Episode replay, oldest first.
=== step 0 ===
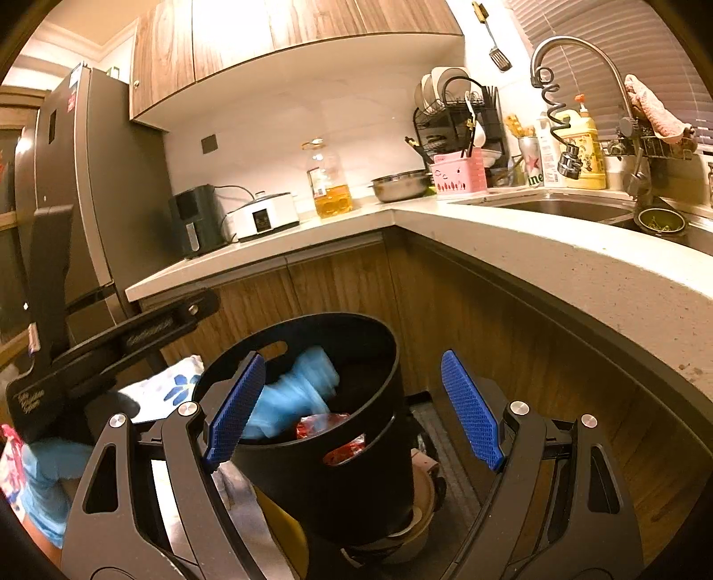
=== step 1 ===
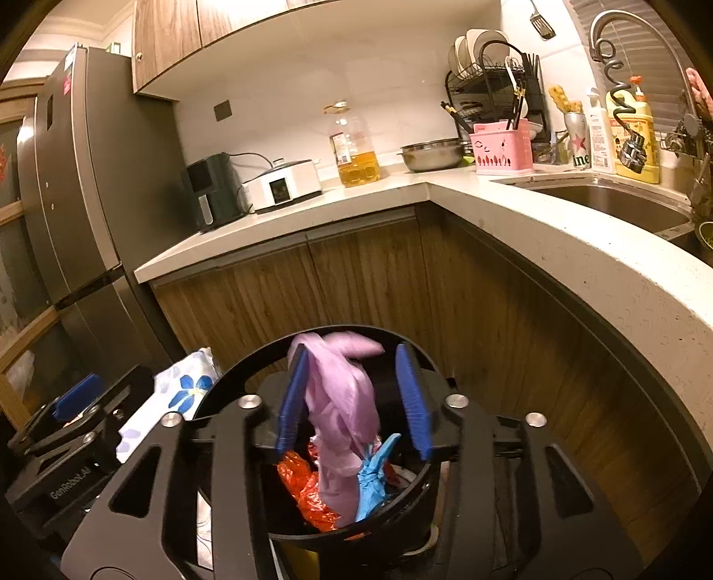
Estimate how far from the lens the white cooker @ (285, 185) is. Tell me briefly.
Roughly 86.3 centimetres.

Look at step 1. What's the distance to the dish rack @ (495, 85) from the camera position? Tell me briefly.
Looks like 65.8 centimetres.

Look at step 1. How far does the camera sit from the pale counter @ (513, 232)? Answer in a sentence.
It's roughly 26.1 centimetres from the lens.

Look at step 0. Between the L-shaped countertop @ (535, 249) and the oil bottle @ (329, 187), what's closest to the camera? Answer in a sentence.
That would be the L-shaped countertop.

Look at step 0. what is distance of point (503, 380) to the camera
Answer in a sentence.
I'd say 34.4 centimetres.

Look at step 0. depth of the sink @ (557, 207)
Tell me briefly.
Roughly 57.2 centimetres.

